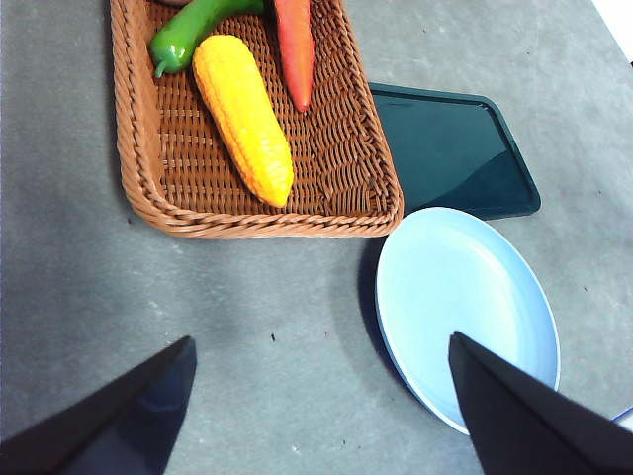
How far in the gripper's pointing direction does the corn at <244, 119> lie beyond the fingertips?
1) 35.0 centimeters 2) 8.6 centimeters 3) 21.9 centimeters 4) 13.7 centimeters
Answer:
3)
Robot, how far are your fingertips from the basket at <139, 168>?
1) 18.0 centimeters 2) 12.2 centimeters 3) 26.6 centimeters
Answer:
1)
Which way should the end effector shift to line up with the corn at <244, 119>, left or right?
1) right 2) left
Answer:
2)
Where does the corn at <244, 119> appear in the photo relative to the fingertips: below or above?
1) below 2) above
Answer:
2)
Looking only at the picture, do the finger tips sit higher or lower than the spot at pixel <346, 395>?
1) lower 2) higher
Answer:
2)
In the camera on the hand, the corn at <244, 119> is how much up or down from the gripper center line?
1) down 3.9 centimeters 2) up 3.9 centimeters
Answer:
2)
